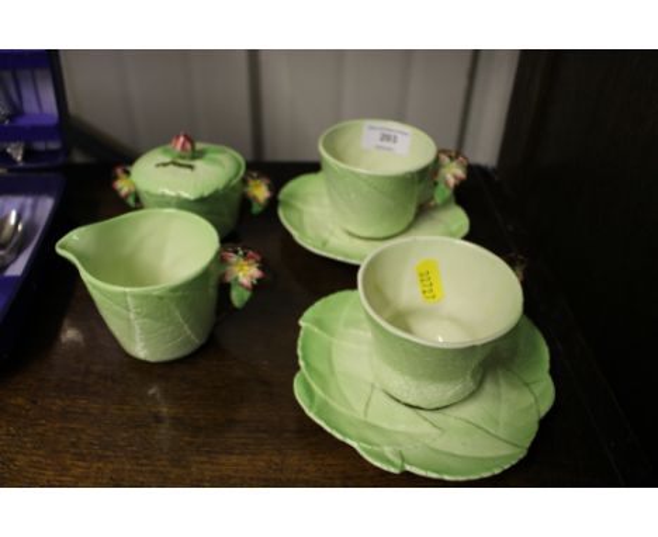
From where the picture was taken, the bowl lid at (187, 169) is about 59.9 cm away.
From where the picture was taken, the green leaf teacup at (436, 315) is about 55.8 cm away.
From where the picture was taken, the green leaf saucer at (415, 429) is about 49.0 cm away.
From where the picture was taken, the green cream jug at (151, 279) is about 56.7 cm away.
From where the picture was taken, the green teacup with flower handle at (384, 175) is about 58.3 cm away.
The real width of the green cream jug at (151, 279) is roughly 9.1 cm.
